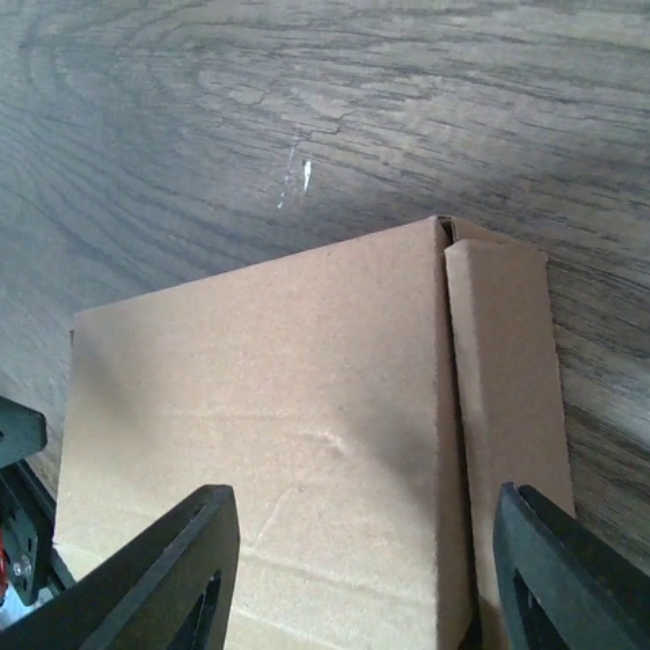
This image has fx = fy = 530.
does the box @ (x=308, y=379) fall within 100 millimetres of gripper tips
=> Yes
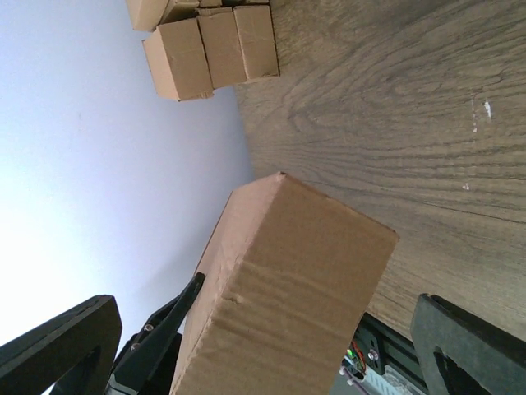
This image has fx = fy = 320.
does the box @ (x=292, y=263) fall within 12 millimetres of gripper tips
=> No
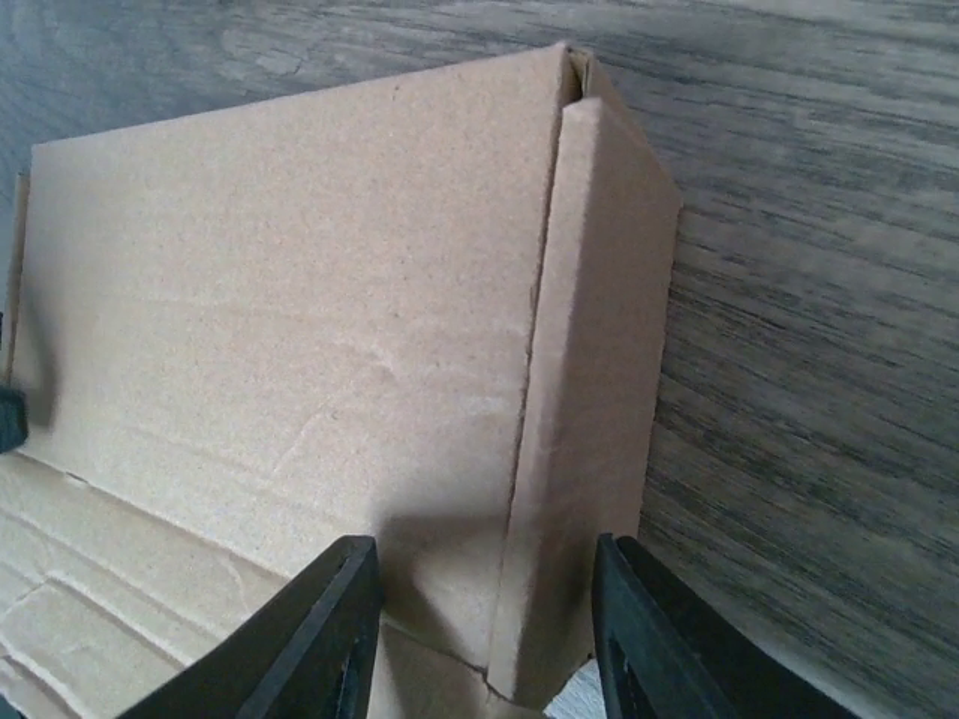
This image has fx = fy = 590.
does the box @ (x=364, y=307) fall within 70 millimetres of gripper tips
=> Yes
